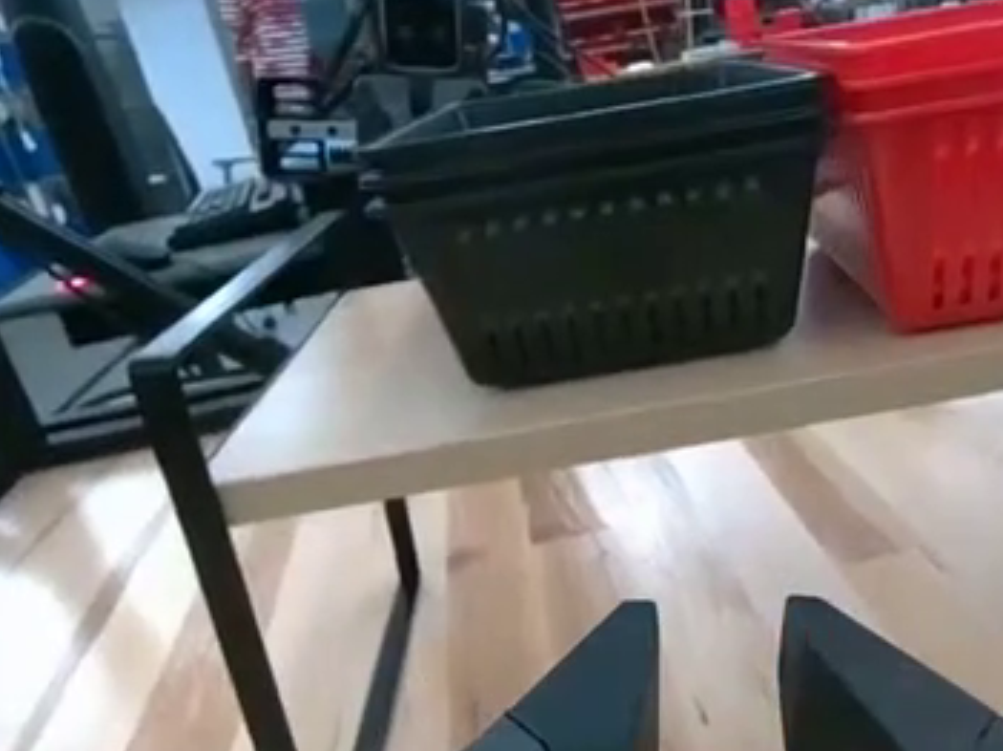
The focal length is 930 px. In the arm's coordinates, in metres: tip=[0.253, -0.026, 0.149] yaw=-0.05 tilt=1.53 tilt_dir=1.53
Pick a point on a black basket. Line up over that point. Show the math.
Black basket: at (594, 202)
Spot straight below the gripper: below the picture
Gap right in the picture ≈ -0.012 m
Gap up in the picture ≈ 0.137 m
Picture right, in the arm's axes = (cos(yaw), sin(yaw)) = (cos(-0.05), sin(-0.05)) = (0.999, -0.050)
Picture up, in the arm's axes = (-sin(yaw), cos(yaw)) = (0.050, 0.999)
Move = gap right * picture right + gap up * picture up = -0.012 * (0.999, -0.050) + 0.137 * (0.050, 0.999) = (-0.005, 0.137) m
New position = tip + move = (0.253, -0.026) + (-0.005, 0.137) = (0.248, 0.111) m
Length of the move = sqrt((-0.005)^2 + 0.137^2) = 0.137 m
Lined up to begin with (within 0.02 m)? 0.137 >= 0.02, so no
